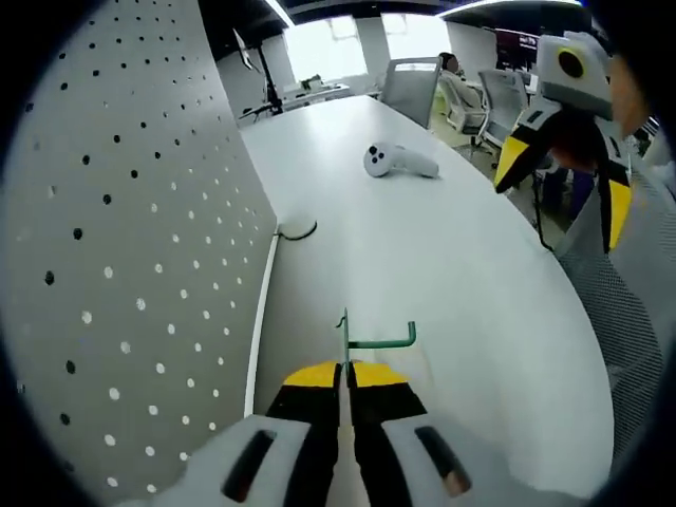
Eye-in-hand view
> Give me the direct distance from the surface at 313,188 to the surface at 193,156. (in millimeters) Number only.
261
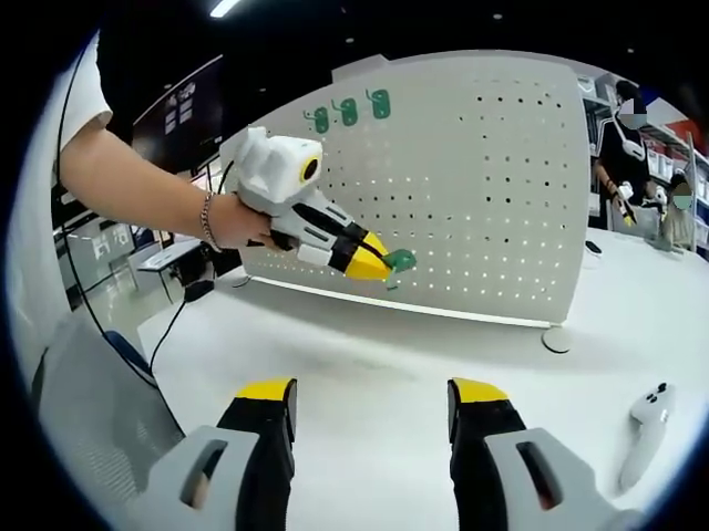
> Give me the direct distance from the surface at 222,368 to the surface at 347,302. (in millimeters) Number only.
248
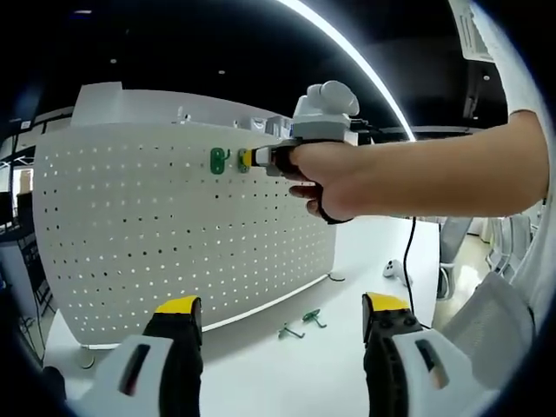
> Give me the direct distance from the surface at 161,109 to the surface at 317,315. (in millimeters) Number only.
2959
